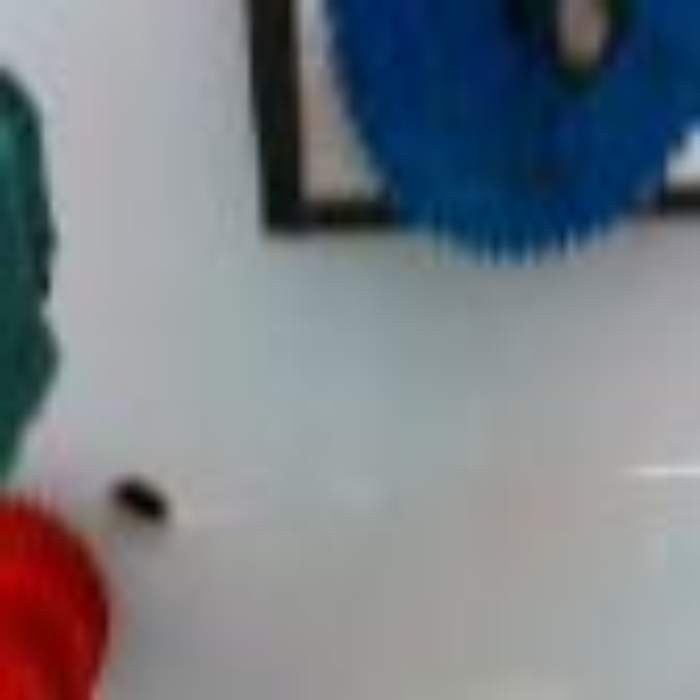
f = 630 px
So how far away from us is the spot at pixel column 495, row 620 in this picture? Report lengths in mm. Return JSON.
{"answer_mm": 367}

How far is the white table at column 420, row 462 from the spot at pixel column 620, row 679? Report lengths in mm. Return JSON.
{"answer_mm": 214}

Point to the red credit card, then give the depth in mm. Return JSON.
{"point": null, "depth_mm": null}

